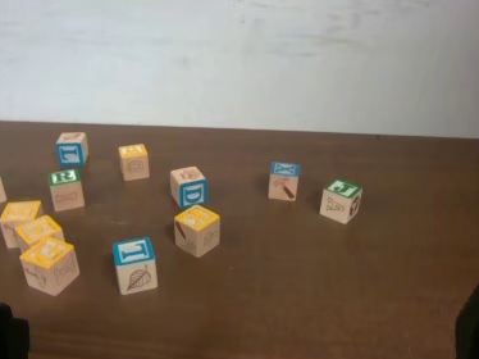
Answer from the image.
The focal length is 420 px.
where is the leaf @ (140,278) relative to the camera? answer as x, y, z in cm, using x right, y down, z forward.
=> -6.4, 8.1, 33.1
